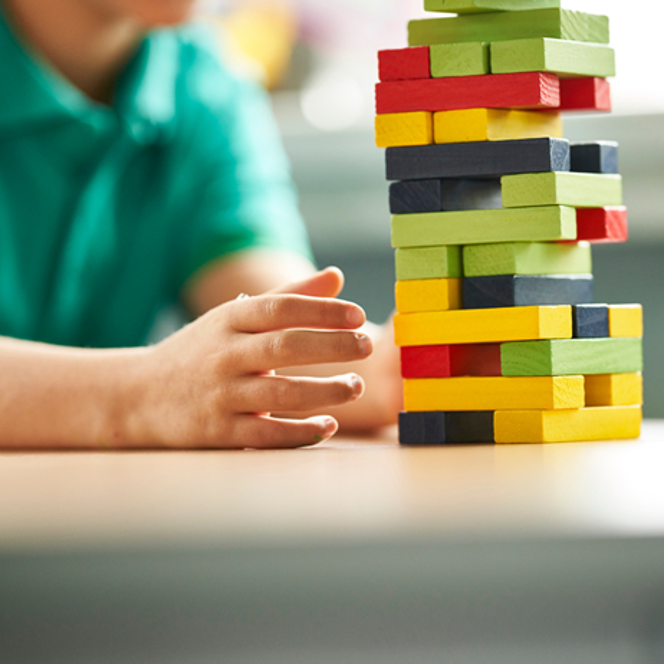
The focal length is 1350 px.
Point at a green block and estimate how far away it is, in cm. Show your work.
Location: (510, 28)
Edges: (408, 30), (607, 25)
Apparent size = sqrt((607 - 408)^2 + (30 - 25)^2) = 199 px
Real size ≈ 7.5 cm
Depth = focal length * real size / apparent size = 1350 * 7.5 / 199 = 50.9 cm
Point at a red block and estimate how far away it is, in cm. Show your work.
Location: (469, 92)
Edges: (375, 98), (559, 88)
Apparent size = sqrt((559 - 375)^2 + (98 - 88)^2) = 184 px
Real size ≈ 6.9 cm
Depth = focal length * real size / apparent size = 1350 * 6.9 / 184 = 50.6 cm
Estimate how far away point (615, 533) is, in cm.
33.4
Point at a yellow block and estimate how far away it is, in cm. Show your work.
Location: (493, 393)
Edges: (404, 395), (582, 391)
Apparent size = sqrt((582 - 404)^2 + (395 - 391)^2) = 178 px
Real size ≈ 6.7 cm
Depth = focal length * real size / apparent size = 1350 * 6.7 / 178 = 50.8 cm
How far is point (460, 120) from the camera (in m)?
0.50
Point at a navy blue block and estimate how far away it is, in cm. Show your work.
Location: (526, 291)
Edges: (463, 292), (592, 289)
Apparent size = sqrt((592 - 463)^2 + (292 - 289)^2) = 129 px
Real size ≈ 4.9 cm
Depth = focal length * real size / apparent size = 1350 * 4.9 / 129 = 51.3 cm
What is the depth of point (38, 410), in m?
0.52
